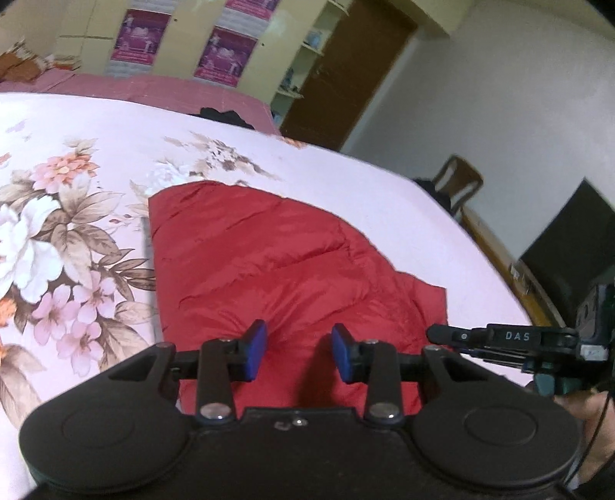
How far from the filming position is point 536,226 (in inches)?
57.93

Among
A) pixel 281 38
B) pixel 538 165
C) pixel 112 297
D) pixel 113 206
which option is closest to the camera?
pixel 112 297

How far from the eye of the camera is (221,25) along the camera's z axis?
158.3cm

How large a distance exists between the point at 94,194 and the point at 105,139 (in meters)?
0.135

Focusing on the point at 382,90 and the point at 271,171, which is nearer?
the point at 271,171

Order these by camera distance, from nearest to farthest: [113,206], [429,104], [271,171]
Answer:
[113,206] < [271,171] < [429,104]

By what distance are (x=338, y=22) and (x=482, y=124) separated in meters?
1.640

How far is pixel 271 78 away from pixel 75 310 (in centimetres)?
247.1

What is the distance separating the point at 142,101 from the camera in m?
1.047

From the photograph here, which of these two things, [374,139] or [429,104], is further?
[374,139]

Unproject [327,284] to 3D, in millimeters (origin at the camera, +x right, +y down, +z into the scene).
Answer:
(17, 16, 186)

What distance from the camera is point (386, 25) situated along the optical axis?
7.030ft

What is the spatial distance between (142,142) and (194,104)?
44.66 inches

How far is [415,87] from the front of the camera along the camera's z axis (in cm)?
239.7

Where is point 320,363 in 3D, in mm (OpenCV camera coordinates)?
(11, 58, 153)

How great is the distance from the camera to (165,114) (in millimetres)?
450

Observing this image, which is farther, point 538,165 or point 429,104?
point 429,104

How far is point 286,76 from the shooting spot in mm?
2344

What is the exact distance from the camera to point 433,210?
0.772 m

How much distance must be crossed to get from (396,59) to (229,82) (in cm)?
190.1

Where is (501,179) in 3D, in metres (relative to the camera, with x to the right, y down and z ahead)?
(1.501, -0.600, 1.708)

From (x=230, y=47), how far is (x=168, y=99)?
1.043m

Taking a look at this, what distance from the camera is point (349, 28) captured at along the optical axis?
6.931 ft
